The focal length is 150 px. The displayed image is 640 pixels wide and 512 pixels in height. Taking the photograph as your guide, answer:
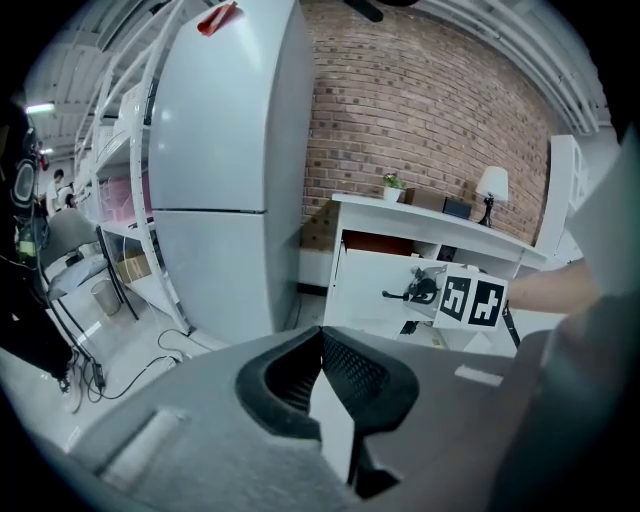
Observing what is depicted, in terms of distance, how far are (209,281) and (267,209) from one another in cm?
36.4

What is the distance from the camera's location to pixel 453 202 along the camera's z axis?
0.689 m

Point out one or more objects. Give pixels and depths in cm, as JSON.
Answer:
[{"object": "tall grey cabinet", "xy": [221, 171], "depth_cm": 32.9}]

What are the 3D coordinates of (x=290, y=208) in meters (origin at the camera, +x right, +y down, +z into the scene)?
(-0.124, -0.203, 0.638)

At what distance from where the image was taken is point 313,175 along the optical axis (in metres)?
0.869

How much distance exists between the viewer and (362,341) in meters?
0.082

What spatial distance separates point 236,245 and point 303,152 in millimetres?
592

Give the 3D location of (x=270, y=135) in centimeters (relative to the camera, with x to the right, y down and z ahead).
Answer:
(-12.1, -30.0, 31.3)

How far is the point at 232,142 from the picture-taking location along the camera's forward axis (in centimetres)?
29.8

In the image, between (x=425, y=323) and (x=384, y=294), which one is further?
(x=425, y=323)

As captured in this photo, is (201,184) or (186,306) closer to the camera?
(201,184)

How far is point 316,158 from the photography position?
0.825 m

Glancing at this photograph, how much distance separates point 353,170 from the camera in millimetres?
830

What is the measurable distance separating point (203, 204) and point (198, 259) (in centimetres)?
20.7

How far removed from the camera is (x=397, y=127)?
0.684 meters

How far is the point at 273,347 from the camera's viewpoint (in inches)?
2.98

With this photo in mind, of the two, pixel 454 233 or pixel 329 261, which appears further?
pixel 329 261

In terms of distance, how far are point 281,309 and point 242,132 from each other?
2.241ft
